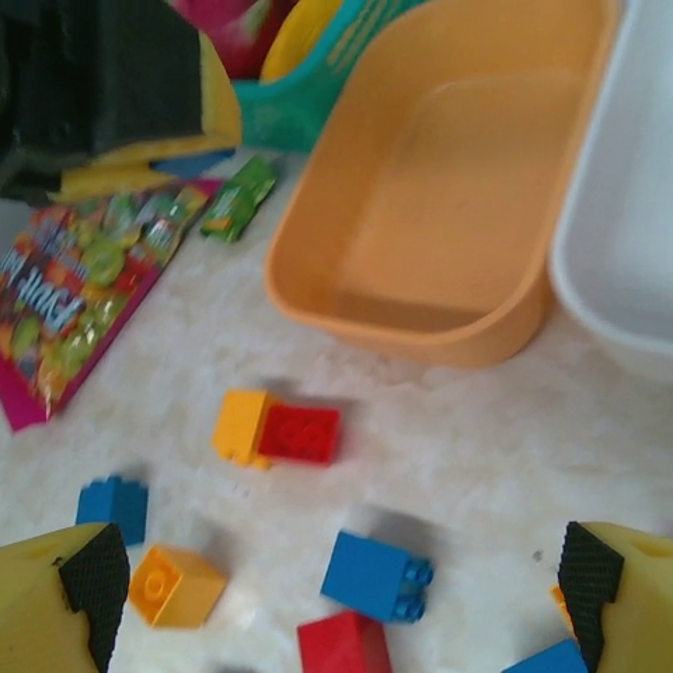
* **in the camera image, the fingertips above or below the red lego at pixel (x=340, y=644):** above
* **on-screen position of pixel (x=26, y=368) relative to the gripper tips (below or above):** above
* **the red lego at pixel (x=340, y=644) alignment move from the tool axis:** 0.1 centimetres to the left / 15.9 centimetres down
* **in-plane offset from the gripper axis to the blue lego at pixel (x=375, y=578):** 1.5 centimetres to the right / 13.6 centimetres down
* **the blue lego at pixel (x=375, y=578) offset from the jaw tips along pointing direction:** 11.3 centimetres
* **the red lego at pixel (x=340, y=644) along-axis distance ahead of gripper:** 9.6 centimetres
